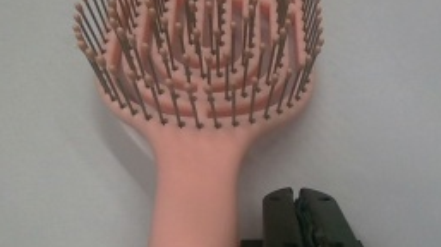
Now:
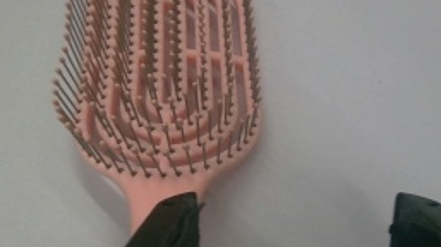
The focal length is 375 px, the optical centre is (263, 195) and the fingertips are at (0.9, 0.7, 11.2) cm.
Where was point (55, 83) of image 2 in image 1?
[78, 6]
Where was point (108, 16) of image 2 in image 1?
out of view
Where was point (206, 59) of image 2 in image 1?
[255, 0]
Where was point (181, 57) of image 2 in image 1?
out of view
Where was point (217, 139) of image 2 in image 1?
[264, 91]
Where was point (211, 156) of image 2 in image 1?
[258, 110]
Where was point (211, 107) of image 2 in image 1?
[260, 53]
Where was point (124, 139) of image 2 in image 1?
[154, 81]
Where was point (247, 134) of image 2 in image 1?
[300, 89]
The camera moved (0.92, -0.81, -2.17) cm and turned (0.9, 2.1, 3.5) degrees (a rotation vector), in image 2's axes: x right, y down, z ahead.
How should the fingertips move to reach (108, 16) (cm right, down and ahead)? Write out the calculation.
Match in image 1: out of view, so can't triangulate
Estimated depth ≈ 15.4 cm
Right of the camera = (x − centre x) × depth / focal length = (108 − 263) × 15.4 / 375 = -6.4 cm
Down from the camera = (y − centre y) × depth / focal length = (16 − 195) × 15.4 / 375 = -7.4 cm
From the fingertips = (right, down, depth) − fingertips = (-6.4, -7.4, 15.4) − (0.9, 0.7, 11.2) = (-7.3, -8.1, 4.2) cm
Between the fingers? no
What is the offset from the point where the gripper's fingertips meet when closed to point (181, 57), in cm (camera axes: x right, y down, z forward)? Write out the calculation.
Match in image 1: out of view, so can't triangulate
Estimated depth ≈ 14.9 cm
Right of the camera = (x − centre x) × depth / focal length = (181 − 263) × 14.9 / 375 = -3.3 cm
Down from the camera = (y − centre y) × depth / focal length = (57 − 195) × 14.9 / 375 = -5.5 cm
From the fingertips = (right, down, depth) − fingertips = (-3.3, -5.5, 14.9) − (0.9, 0.7, 11.2) = (-4.2, -6.2, 3.7) cm
Between the fingers? no
